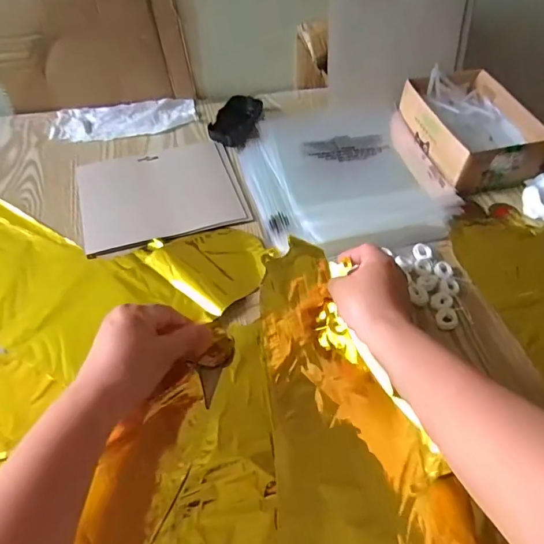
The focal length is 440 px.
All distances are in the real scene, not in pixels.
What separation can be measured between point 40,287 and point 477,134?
1.952 ft

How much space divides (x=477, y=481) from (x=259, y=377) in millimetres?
198

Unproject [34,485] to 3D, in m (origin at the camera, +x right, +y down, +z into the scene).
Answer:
(-0.139, 0.125, 0.257)

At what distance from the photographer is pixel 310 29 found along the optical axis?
677 mm

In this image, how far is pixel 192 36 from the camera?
2.184 ft

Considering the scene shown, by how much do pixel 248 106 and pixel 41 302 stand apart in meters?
0.42

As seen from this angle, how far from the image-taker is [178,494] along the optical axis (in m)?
0.36

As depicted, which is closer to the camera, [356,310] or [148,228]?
[356,310]

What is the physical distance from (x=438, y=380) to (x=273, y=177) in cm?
36.0

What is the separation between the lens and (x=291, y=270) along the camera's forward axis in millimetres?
460

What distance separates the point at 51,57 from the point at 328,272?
0.54 metres

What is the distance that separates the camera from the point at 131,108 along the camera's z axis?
711 millimetres

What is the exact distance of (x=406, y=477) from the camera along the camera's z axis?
35.9 cm

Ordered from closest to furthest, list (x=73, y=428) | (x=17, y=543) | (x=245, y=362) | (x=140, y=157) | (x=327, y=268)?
(x=17, y=543)
(x=73, y=428)
(x=245, y=362)
(x=327, y=268)
(x=140, y=157)

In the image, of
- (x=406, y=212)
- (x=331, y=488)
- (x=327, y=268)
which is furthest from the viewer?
(x=406, y=212)

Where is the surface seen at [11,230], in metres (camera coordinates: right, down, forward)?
(-0.317, -0.051, 0.534)

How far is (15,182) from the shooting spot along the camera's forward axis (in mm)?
595

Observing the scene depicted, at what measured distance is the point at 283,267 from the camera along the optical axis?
1.497 ft

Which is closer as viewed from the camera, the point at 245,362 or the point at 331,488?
the point at 331,488

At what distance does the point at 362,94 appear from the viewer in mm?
685

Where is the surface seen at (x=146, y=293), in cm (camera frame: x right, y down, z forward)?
(-13.5, 2.3, 47.5)

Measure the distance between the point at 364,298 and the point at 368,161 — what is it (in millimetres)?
291

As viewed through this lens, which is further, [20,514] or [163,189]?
[163,189]
